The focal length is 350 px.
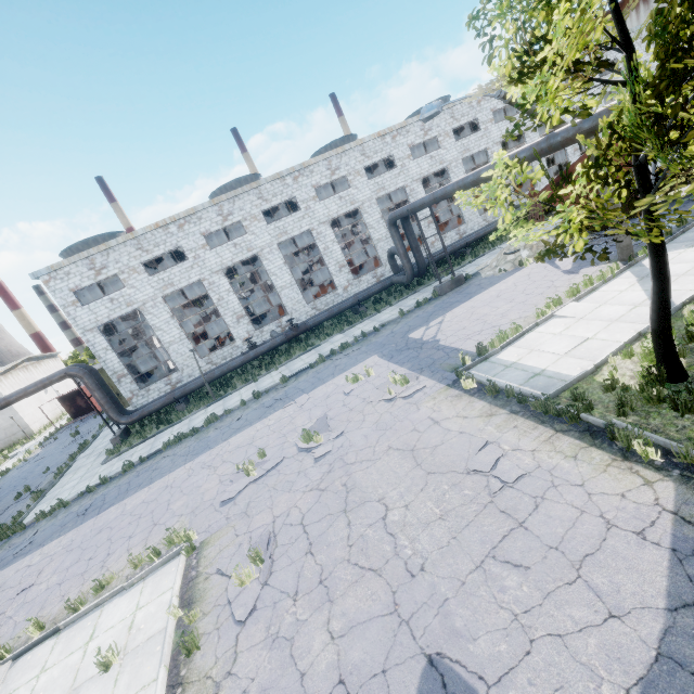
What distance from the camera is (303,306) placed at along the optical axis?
1088 inches

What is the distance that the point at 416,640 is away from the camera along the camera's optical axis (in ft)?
15.7

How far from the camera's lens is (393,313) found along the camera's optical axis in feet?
68.8

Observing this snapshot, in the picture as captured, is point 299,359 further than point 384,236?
No

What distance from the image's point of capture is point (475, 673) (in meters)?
4.20

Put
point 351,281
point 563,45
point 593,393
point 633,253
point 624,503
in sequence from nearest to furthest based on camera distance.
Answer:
point 563,45
point 624,503
point 593,393
point 633,253
point 351,281

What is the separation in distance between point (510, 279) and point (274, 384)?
42.7ft

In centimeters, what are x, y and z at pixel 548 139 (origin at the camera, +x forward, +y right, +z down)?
(1062, 615, -635)

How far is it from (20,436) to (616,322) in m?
56.0

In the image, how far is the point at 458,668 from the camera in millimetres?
4316

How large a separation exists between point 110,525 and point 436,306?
1672 centimetres

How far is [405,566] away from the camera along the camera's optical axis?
5.85 m

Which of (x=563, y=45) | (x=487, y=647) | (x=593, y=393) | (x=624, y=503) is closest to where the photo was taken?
(x=487, y=647)

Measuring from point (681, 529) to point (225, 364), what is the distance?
880 inches

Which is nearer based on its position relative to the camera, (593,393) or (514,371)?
(593,393)

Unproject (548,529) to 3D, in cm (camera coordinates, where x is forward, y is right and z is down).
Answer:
(538, 312, 283)

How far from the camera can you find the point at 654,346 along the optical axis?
6.85m

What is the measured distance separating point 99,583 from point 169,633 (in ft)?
12.4

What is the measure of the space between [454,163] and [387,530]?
31.7 metres

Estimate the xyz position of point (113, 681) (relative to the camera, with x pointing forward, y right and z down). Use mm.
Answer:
(6277, -4227, 6052)

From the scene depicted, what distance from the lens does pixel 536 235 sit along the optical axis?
6.96m

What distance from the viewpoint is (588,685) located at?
3.71m

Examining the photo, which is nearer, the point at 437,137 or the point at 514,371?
the point at 514,371
